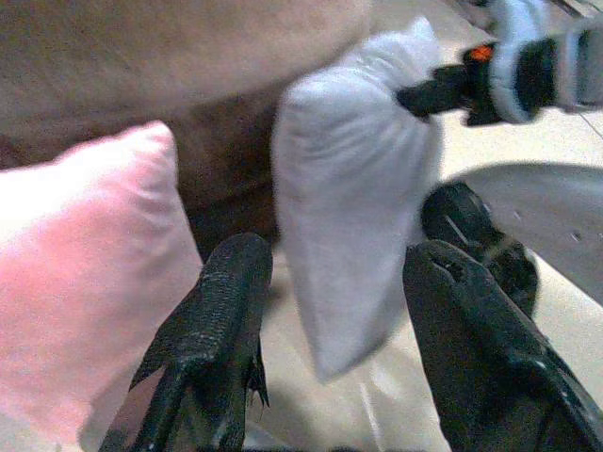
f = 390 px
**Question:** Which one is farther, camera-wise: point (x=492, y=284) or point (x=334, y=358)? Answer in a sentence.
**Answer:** Of point (x=492, y=284) and point (x=334, y=358), the more distant from the viewpoint is point (x=334, y=358).

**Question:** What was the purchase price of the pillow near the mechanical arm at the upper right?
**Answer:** The price of that pillow cannot be determined from the photo.

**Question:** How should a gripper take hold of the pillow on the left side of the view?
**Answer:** It should close gently on a corner or edge of the pillow, as the fabric is soft and will compress.

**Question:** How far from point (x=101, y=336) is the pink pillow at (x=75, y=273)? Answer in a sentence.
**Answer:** The distance of the pink pillow at (x=75, y=273) from point (x=101, y=336) is about 68 millimeters.

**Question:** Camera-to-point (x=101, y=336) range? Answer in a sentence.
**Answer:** Measured from the camera, point (x=101, y=336) is 303 millimeters away.

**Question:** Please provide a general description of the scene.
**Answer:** Two soft pillows, one pink and one pale grey or white, are in front of a brown, upholstered-looking surface. Black gripper fingers extend into view from the bottom, and another mechanical arm with a dark gripper reaches toward the pale pillow from the upper right. The floor or surface beneath is light in colour.

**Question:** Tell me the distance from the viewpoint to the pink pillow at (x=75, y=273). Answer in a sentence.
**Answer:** Measured from the camera, the pink pillow at (x=75, y=273) is 264 millimeters away.

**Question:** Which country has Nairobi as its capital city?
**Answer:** Nairobi is the capital city of Kenya.

